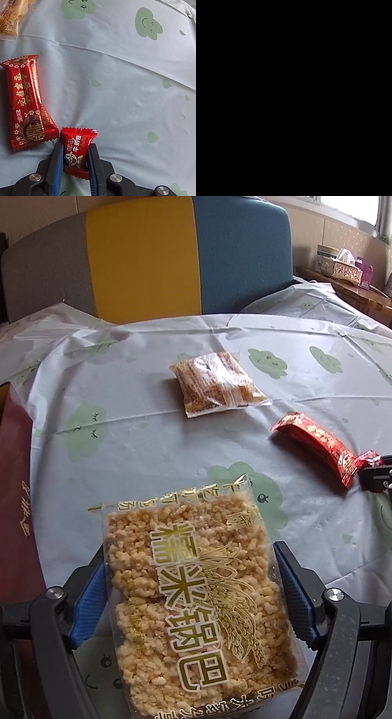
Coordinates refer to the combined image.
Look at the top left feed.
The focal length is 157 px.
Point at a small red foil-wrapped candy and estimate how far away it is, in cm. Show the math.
Location: (77, 149)
Edge pixels: (70, 175), (80, 128)
Apparent size = √((80 − 70)² + (175 − 128)²) = 48 px
True size ≈ 3.7 cm
Depth = focal length × true size ÷ apparent size = 157 × 3.7 ÷ 48 = 12.1 cm
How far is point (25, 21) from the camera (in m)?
0.152
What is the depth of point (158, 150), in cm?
13.1
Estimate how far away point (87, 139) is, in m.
0.113
